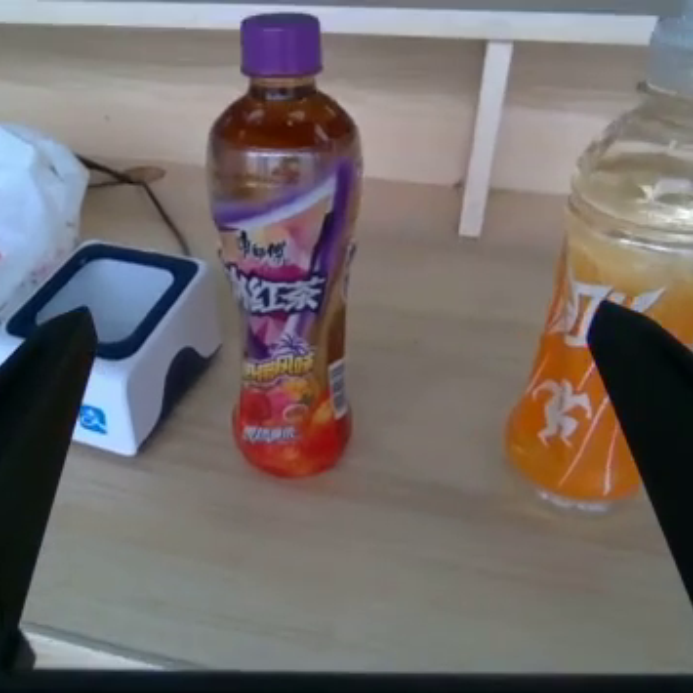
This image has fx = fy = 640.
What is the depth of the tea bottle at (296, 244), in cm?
26.4
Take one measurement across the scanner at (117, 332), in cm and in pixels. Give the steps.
Real span ≈ 10.5 cm
Edge pixels: (51, 278), (187, 390)
Apparent span = √((187 − 51)² + (390 − 278)²) = 176 px
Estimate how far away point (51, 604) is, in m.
0.298
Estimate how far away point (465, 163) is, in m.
0.622
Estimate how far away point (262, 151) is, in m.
0.232
